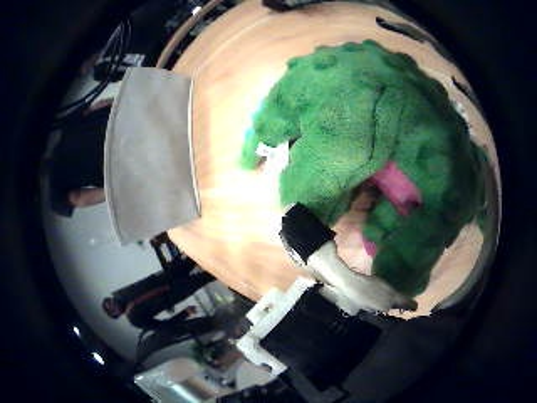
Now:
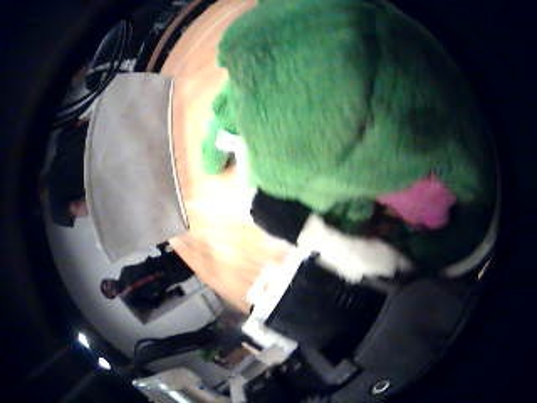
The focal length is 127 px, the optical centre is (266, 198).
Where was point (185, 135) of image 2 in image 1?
[208, 131]
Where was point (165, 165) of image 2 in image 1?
[183, 156]
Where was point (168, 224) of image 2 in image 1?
[183, 210]
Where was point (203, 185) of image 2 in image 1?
[225, 174]
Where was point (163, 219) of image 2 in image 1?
[179, 205]
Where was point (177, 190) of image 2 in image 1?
[193, 180]
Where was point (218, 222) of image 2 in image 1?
[237, 206]
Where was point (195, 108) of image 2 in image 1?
[221, 109]
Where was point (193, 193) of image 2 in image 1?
[213, 183]
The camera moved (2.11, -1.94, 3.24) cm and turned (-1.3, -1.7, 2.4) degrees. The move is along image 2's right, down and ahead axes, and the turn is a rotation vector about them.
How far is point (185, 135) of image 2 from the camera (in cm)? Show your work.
Same point in image 1: (208, 131)
Lens distortion: too large to triangulate
Depth ≈ 14.8 cm
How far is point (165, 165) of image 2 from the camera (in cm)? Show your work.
Same point in image 1: (183, 156)
Lens distortion: too large to triangulate
Depth ≈ 17.7 cm
